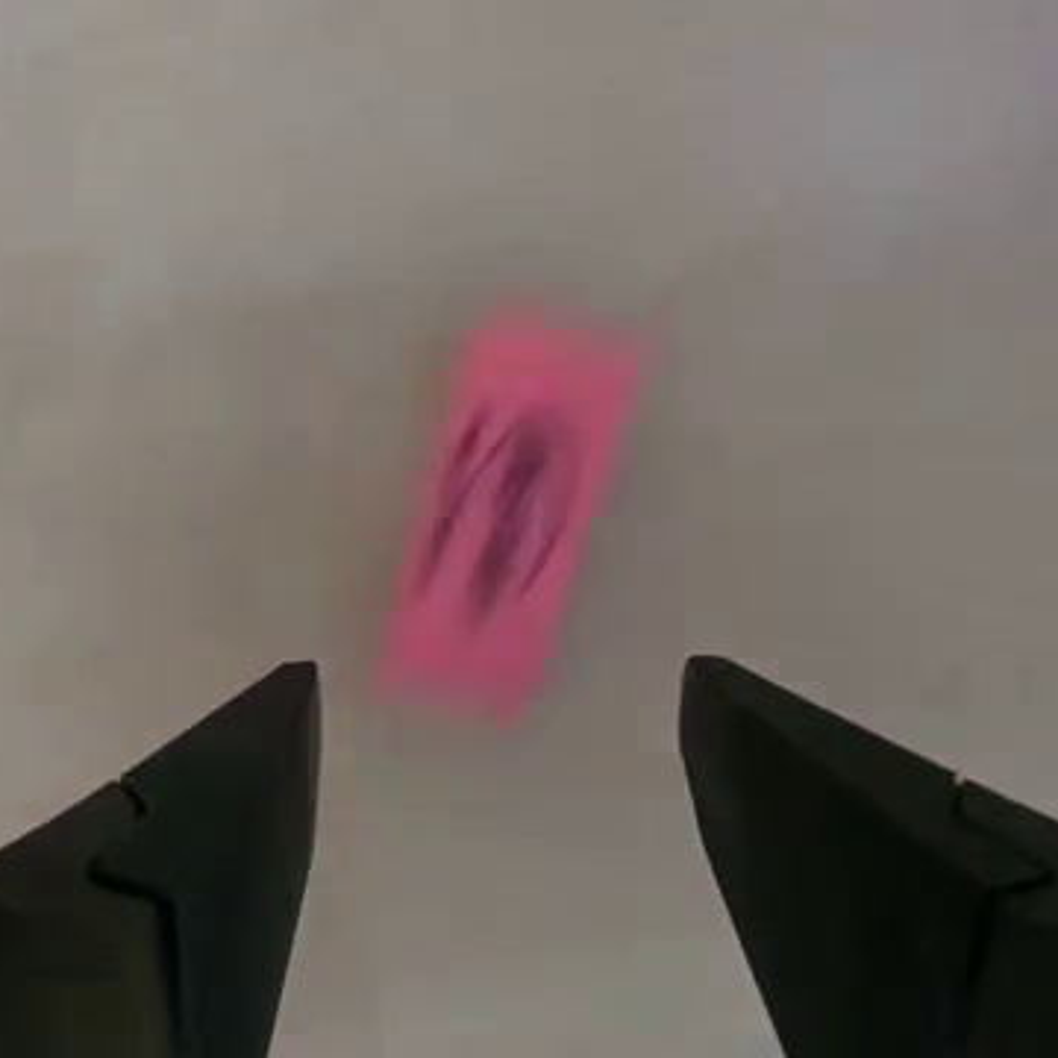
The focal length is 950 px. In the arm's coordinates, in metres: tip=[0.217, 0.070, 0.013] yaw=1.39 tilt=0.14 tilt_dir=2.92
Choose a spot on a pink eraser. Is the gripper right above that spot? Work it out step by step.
Pink eraser: pixel (506, 524)
Spot straight below the gripper: (482, 636)
Error right in the image ≈ 0.003 m
Error up in the image ≈ 0.016 m
Image right, in the arm's axes = (cos(yaw), sin(yaw)) = (cos(1.39), sin(1.39)) = (0.180, 0.984)
Image up, in the arm's axes = (-sin(yaw), cos(yaw)) = (-0.984, 0.180)
Move = error right × image right + error up × image up = 0.003 × (0.180, 0.984) + 0.016 × (-0.984, 0.180) = (-0.015, 0.006) m
New position = tip + move = (0.217, 0.070) + (-0.015, 0.006) = (0.202, 0.076) m
Distance to move = √((-0.015)² + 0.006²) = 0.016 m
Lined up (within 0.02 m)? 0.016 < 0.02, so yes
